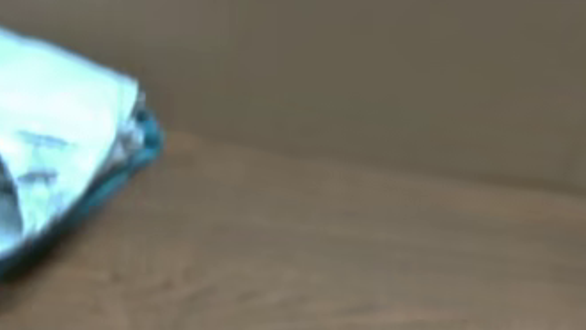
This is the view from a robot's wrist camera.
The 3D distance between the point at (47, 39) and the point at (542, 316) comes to 51.4 cm.
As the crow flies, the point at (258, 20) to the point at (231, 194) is 17.3 cm.
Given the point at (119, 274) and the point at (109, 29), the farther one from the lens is the point at (109, 29).
